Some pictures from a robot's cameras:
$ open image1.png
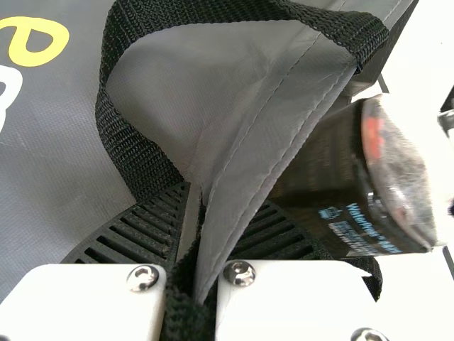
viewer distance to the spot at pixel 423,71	54.3 cm.
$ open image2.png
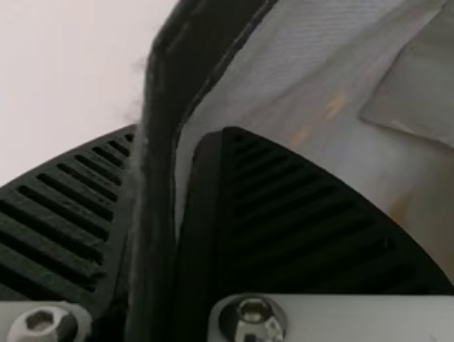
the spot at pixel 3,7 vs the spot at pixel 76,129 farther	The spot at pixel 76,129.
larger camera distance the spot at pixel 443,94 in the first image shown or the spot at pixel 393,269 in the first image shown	The spot at pixel 443,94 in the first image shown.
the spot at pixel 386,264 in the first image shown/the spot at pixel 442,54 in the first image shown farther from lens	The spot at pixel 442,54 in the first image shown.
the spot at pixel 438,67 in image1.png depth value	56.1 cm.
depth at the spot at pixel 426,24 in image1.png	59.8 cm.
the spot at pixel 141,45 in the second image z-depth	35.8 cm.
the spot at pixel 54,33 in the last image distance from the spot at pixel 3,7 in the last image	3.1 cm.
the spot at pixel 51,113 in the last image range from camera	36.9 cm.
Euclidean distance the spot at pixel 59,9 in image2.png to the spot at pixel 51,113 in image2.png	7.4 cm.
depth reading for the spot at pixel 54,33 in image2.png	32.8 cm.
